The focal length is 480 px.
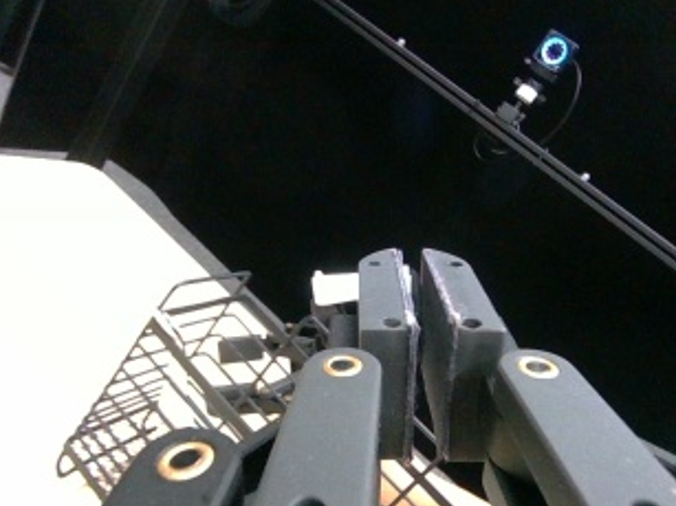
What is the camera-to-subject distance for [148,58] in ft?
4.773

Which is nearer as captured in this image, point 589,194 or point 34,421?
point 34,421

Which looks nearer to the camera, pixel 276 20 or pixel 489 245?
pixel 489 245

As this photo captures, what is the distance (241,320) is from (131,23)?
122.5 cm

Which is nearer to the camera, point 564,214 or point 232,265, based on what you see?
point 564,214

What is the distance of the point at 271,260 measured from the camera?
1484mm

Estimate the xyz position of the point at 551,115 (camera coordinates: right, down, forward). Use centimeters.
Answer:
(50.4, -32.5, 109.5)

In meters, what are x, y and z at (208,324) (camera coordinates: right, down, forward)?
(-0.129, 0.072, 0.485)

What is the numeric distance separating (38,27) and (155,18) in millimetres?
289

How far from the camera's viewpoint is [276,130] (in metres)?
1.419

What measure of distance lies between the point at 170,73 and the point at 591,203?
128.7 centimetres

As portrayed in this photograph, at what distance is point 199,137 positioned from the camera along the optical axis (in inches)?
60.28

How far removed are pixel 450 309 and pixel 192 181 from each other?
1581 millimetres

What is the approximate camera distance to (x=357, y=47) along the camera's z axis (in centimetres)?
128.1

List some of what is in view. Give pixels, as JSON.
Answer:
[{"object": "basket", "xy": [177, 357]}]

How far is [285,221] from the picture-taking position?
1.444 meters

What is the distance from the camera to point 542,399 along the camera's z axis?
6.1 cm

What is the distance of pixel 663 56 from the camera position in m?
0.985
